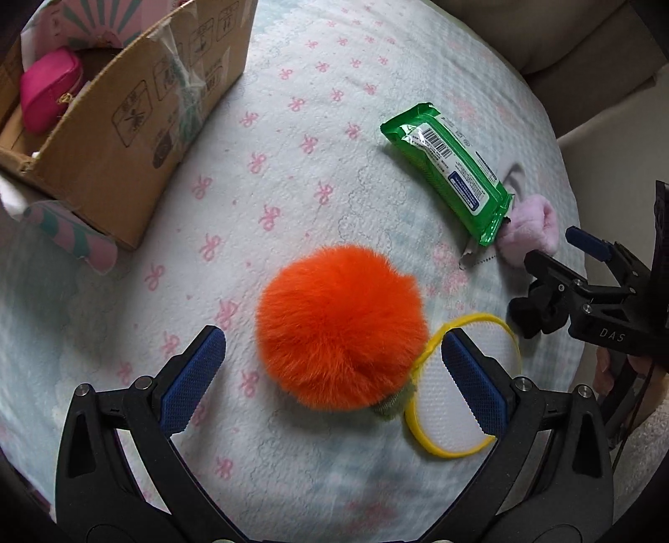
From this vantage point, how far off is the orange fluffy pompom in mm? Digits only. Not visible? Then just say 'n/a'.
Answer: 83
